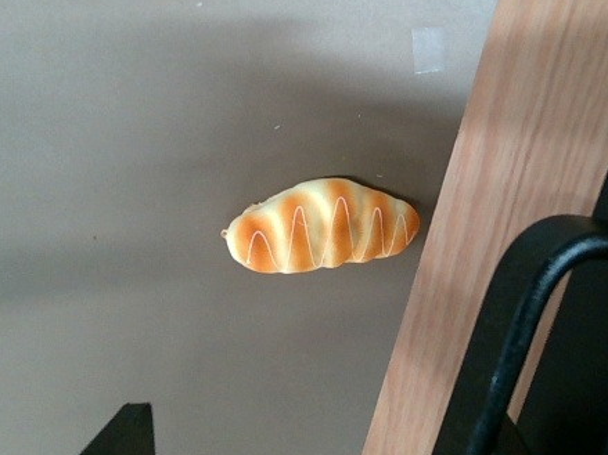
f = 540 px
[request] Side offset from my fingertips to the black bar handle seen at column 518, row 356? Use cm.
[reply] Right by 5.0 centimetres.
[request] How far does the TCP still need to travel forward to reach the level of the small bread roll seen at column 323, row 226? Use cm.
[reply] 18.7 centimetres.
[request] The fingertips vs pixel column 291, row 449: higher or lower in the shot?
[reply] Higher.
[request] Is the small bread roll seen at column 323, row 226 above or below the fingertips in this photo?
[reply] Above.
